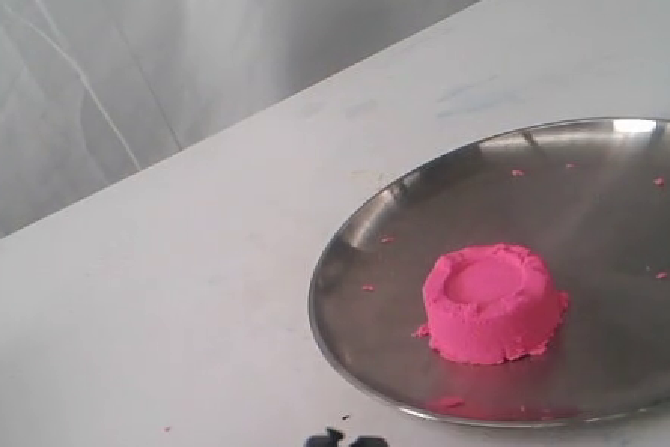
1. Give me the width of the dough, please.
67 mm.
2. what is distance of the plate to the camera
331 mm.
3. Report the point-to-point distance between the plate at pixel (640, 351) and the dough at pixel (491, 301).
68 mm.
